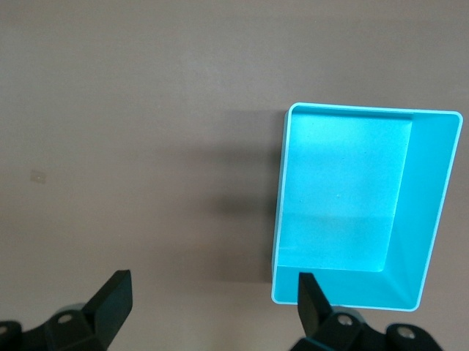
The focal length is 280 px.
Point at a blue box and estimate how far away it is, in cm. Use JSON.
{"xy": [365, 171], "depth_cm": 51.5}
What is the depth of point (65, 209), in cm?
54.1
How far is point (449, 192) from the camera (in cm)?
52.1
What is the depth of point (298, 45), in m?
0.471
